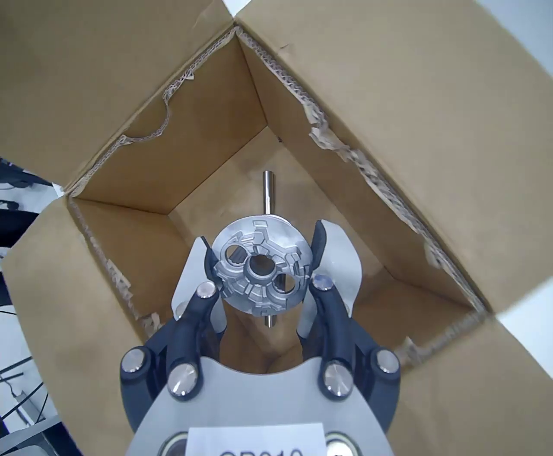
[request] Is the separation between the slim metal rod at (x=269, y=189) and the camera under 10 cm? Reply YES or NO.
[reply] NO
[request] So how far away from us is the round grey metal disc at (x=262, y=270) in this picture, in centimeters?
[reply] 11.8
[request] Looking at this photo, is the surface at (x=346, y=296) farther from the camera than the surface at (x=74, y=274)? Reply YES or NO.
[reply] NO
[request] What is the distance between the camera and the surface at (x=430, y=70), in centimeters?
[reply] 12.7
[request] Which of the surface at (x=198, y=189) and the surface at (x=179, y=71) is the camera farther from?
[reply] surface at (x=198, y=189)
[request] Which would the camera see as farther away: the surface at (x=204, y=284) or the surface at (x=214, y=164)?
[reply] surface at (x=214, y=164)
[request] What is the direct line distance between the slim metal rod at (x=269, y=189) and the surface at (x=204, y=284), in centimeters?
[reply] 23.3
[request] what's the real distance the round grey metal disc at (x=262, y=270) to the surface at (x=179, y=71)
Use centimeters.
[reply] 19.4
